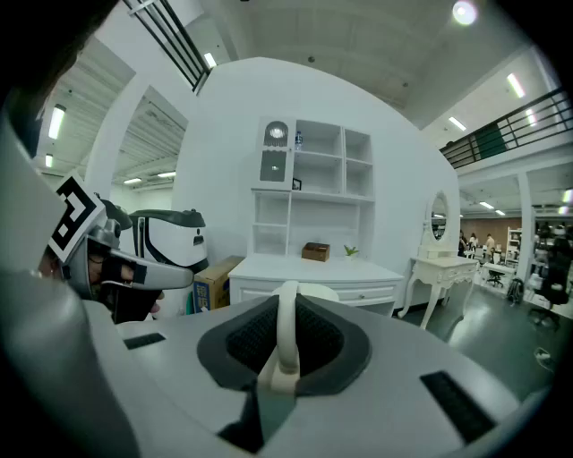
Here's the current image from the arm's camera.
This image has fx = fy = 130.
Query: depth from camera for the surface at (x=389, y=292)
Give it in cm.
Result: 64.2 centimeters
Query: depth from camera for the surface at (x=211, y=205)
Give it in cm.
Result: 126.7 centimeters
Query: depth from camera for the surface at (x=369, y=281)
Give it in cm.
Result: 63.1 centimeters
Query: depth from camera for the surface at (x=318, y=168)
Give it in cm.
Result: 118.5 centimeters
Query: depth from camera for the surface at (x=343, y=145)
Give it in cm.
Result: 96.0 centimeters
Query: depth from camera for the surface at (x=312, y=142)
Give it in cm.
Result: 117.0 centimeters
